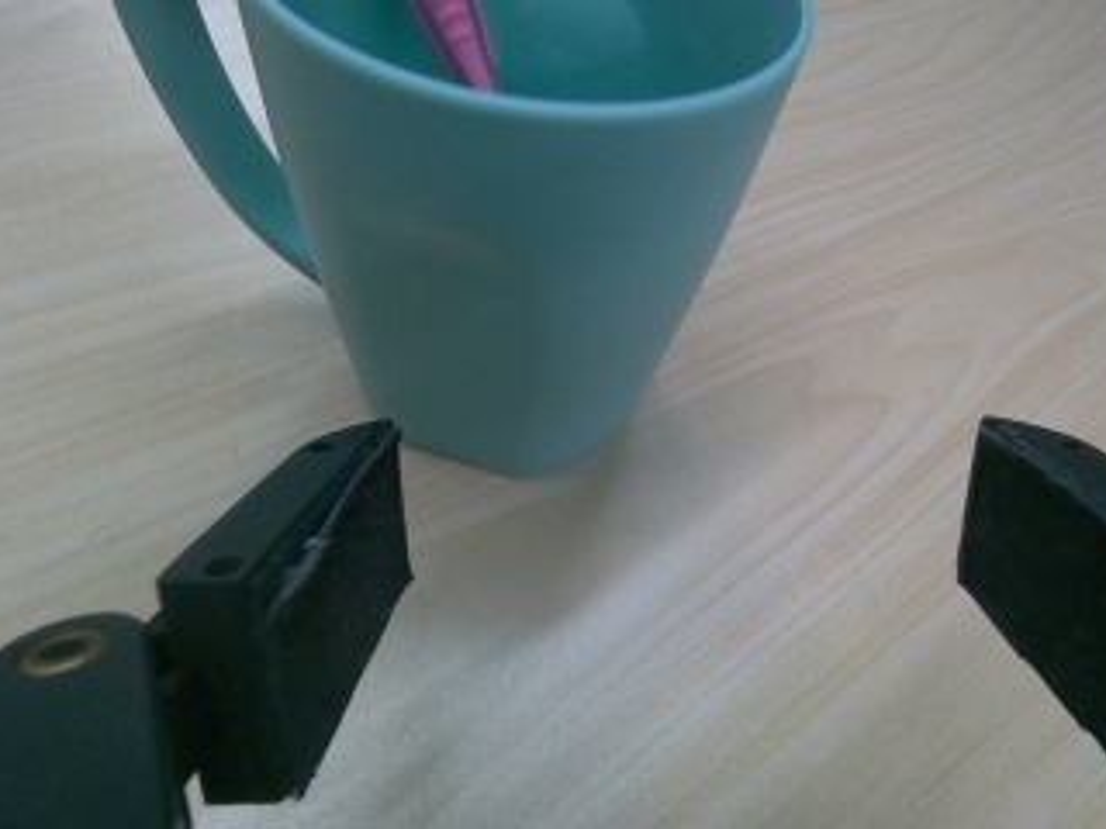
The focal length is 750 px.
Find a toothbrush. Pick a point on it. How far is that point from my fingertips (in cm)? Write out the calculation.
Where the fingertips would meet: pixel (676, 464), depth ≈ 11.4 cm
Toothbrush: pixel (457, 39), depth ≈ 14.0 cm
Forward = object depth - fingertip depth = 14.0 - 11.4 = 2.6 cm
Right of the fingertips ≈ -3.8 cm
Down from the fingertips ≈ -7.8 cm
Straight-line distance = √(forward² + right² + down²) = √(2.6² + (-3.8)² + (-7.8)²) = 9.1 cm
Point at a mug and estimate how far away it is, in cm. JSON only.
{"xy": [527, 222], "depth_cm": 10.3}
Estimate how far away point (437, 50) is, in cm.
14.2
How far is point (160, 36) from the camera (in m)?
0.132
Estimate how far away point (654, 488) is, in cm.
18.0
